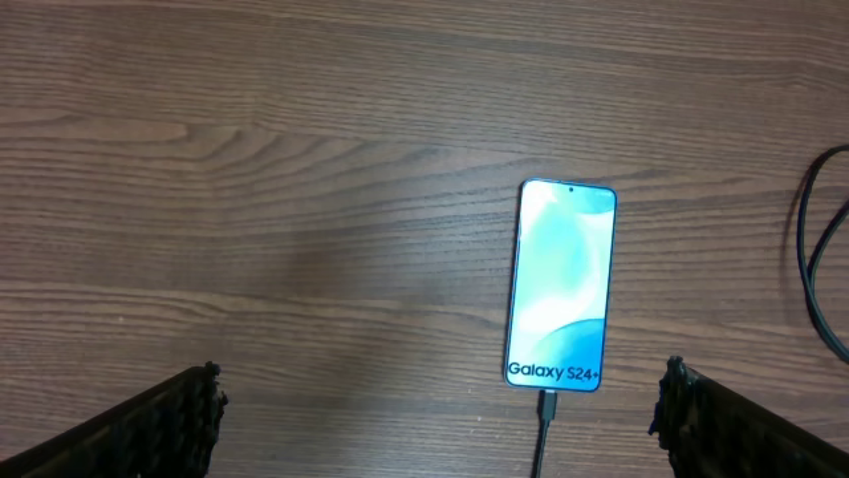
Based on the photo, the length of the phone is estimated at 6.1 in.
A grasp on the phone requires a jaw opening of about 2.9 in.
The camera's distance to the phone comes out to 12.9 in.
